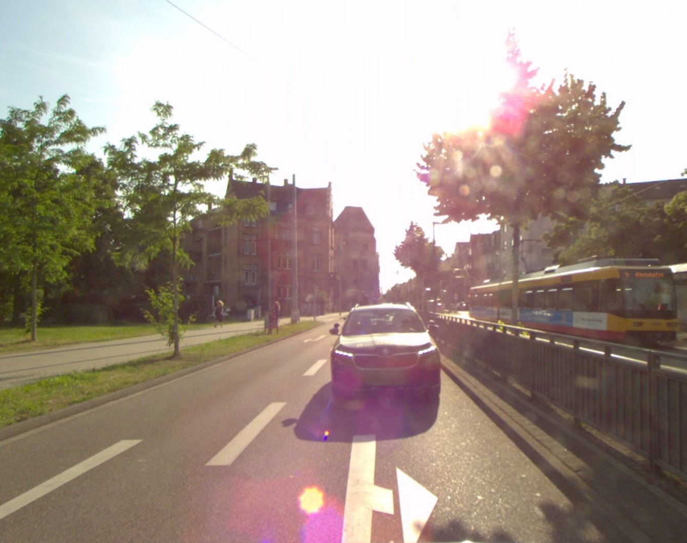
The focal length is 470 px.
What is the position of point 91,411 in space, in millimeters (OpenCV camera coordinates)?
(-4017, 2272, 7674)

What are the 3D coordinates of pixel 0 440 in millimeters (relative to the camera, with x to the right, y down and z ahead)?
(-4294, 2139, 6055)

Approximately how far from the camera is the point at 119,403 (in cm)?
845

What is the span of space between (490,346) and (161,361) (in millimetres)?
9317

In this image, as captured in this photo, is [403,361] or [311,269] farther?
[311,269]

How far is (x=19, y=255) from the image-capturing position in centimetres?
1842

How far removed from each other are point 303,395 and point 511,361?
387 cm

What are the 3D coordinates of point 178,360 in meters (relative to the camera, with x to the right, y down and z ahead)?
(-4.60, 2.54, 13.43)

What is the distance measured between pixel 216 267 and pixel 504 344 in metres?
69.5

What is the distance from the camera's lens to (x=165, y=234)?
43.0 feet

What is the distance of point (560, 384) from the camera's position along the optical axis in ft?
16.8

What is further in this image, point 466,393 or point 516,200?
point 516,200

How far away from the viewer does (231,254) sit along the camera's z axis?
62442 millimetres

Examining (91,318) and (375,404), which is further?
(91,318)

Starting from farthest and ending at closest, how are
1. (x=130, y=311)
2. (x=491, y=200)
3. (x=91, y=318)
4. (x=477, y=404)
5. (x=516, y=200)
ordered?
(x=130, y=311), (x=91, y=318), (x=491, y=200), (x=516, y=200), (x=477, y=404)

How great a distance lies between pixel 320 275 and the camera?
63049mm

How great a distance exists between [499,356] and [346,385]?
9.41ft

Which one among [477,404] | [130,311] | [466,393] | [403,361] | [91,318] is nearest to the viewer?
[477,404]

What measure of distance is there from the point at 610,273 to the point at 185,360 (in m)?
14.8

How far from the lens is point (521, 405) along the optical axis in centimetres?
641

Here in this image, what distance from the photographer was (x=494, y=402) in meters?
6.71

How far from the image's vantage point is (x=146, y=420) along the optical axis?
23.8 feet

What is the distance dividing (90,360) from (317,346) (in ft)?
26.9
